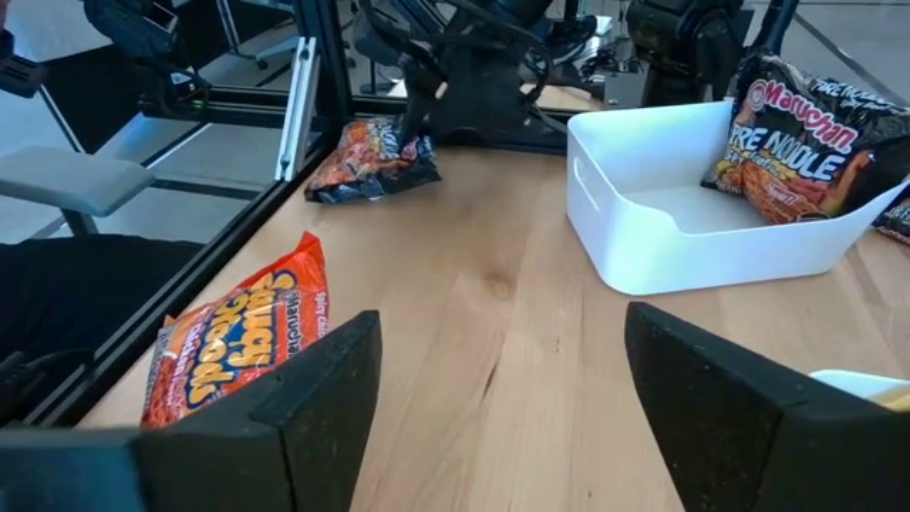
According to the wrist camera, the dark Maruchan noodle packet at (816,157) sits relative to the claw's center line at 0.8cm up.
The left-right offset of the dark Maruchan noodle packet at (816,157) with respect to the end effector is 24.0cm right.
In the pointing direction, the distance still to close between the jaws and the dark Maruchan noodle packet at (816,157) is 22.1cm.
Only counting the approach direction, the white tray at (674,236) is forward of the fingertip plane by 17.3cm.
To bring the tool in line with the white tray at (674,236), nudge it right.
